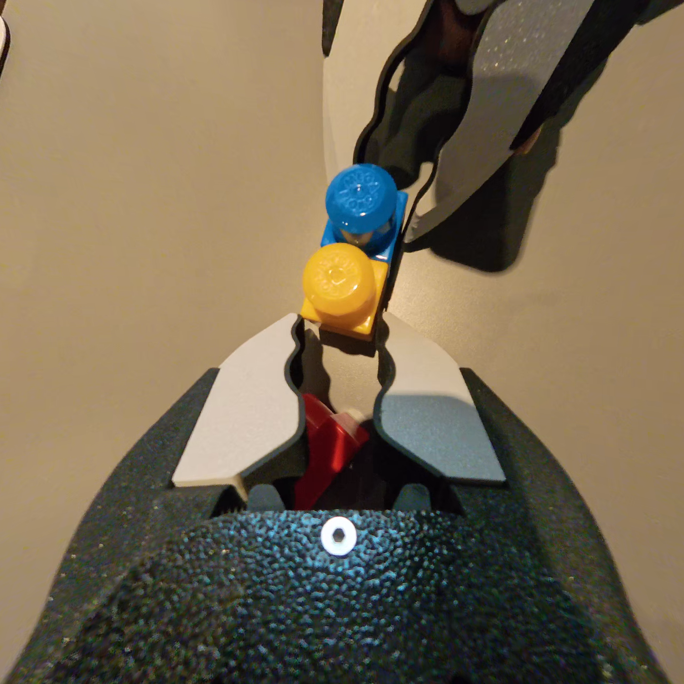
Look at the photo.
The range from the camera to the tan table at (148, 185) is 0.185 metres.
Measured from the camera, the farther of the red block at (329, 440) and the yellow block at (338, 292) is the red block.
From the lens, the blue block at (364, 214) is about 0.103 metres away.
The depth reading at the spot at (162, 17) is 0.195 metres.
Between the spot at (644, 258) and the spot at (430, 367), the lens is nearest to the spot at (430, 367).
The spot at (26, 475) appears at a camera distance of 0.178 metres.
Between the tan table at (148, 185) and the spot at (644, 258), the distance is 0.281 metres.
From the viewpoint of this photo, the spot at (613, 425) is 0.134 metres away.
